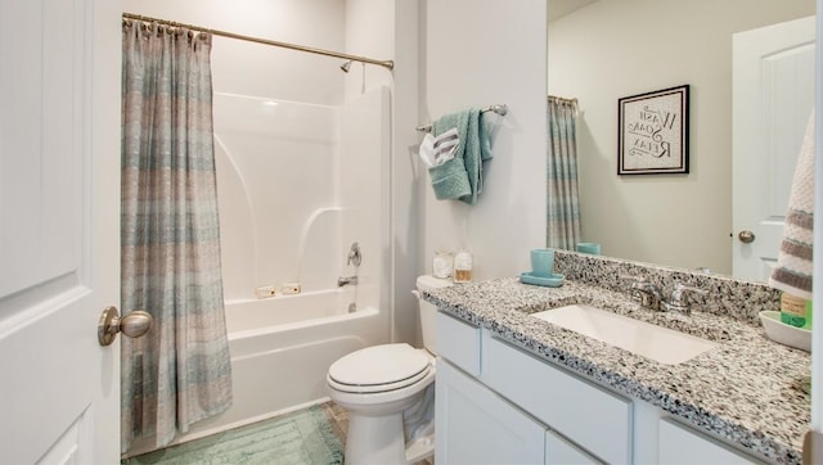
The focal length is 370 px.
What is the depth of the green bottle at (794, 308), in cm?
76.4
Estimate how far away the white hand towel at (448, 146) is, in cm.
173.1
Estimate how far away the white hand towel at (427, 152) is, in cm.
184.0
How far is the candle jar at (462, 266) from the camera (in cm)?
179.8
